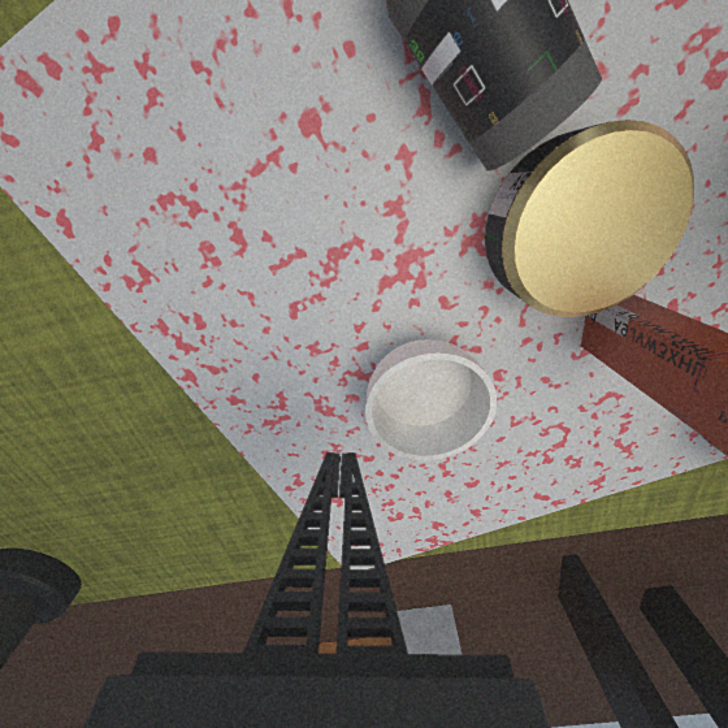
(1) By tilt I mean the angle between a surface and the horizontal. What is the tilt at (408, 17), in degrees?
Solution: About 68 deg
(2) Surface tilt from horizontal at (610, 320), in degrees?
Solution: About 90 deg
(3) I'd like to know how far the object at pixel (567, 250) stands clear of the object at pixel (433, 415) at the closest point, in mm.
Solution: About 40mm
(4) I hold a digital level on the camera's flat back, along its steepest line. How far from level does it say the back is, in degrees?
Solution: About 28 deg
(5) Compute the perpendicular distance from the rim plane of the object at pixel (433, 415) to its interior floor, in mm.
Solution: About 26mm
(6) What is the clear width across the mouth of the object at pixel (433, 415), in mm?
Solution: About 70mm
